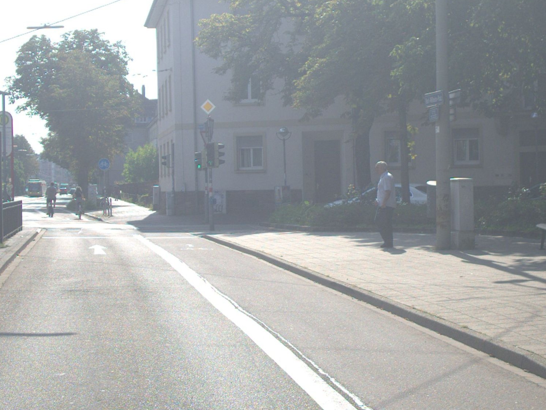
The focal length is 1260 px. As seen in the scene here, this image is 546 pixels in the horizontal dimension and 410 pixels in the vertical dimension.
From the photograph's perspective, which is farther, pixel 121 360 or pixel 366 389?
pixel 121 360

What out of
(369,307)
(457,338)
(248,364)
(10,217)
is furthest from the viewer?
(10,217)

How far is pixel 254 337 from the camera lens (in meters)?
12.5

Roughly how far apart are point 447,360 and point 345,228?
22099 millimetres

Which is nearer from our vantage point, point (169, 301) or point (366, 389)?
point (366, 389)

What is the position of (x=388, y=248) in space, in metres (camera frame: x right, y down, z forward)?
(2.30, 0.86, 25.06)

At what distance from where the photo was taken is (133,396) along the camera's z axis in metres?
9.05

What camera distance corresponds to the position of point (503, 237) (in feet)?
86.6

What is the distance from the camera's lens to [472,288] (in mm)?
16137

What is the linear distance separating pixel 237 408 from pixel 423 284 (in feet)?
28.7

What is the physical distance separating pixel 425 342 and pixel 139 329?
297cm

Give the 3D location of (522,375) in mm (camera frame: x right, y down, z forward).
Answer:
(2030, 1372, 10259)

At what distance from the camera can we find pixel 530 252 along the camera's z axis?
21.9 meters

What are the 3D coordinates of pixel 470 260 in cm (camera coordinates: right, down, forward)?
(329, 92, 2100)

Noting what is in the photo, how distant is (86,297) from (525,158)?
3723 centimetres

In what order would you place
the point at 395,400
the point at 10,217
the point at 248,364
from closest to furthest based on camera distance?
1. the point at 395,400
2. the point at 248,364
3. the point at 10,217

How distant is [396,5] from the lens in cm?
3201

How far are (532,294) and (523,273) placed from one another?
3.01m

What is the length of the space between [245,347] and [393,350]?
4.51 feet

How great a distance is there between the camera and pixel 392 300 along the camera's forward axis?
612 inches

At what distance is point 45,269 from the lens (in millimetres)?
21716

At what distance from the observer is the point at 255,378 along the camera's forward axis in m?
10.0

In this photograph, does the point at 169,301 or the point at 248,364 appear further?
the point at 169,301
